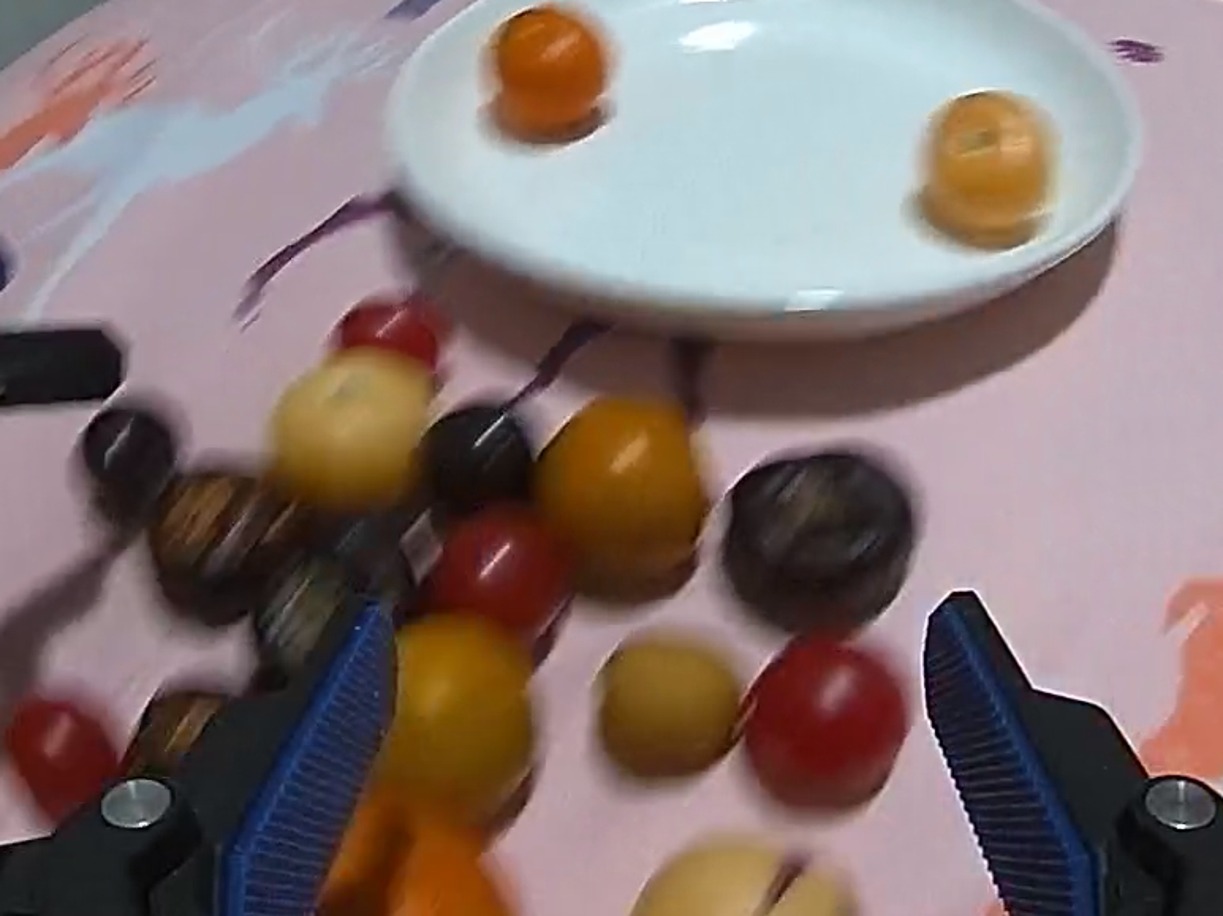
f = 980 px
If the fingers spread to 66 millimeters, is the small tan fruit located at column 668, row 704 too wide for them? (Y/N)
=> N
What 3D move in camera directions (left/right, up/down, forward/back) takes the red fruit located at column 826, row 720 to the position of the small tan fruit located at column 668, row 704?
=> left 29 millimeters, up 1 millimeter, forward 7 millimeters
